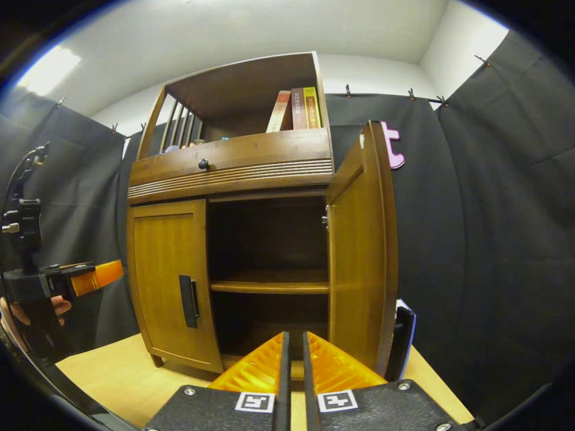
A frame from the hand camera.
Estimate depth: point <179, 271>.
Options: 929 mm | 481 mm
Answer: 481 mm
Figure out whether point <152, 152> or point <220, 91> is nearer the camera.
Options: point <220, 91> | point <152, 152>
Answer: point <220, 91>
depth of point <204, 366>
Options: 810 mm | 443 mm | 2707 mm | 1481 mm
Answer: 443 mm
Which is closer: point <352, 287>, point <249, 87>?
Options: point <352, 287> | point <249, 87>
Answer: point <352, 287>
